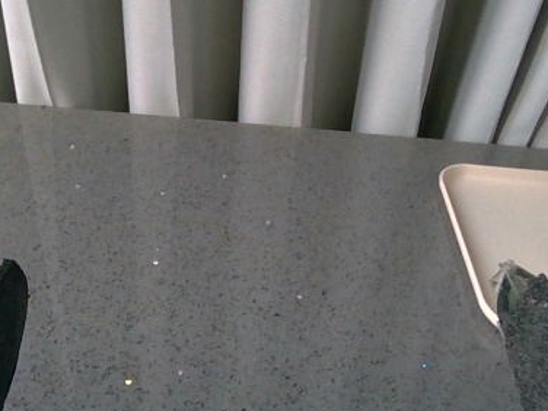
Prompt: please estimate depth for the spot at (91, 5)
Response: About 61.1 cm.

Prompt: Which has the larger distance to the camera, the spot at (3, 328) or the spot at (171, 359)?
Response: The spot at (171, 359) is deeper.

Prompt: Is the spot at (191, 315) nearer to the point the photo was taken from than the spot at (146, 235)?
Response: yes

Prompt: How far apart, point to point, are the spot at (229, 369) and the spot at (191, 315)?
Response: ~5.3 cm

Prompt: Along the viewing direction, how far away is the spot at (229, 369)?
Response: 38.8 cm or so.

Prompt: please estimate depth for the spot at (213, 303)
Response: The depth is 43.3 cm.

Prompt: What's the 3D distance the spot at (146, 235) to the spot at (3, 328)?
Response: Approximately 40.8 cm.

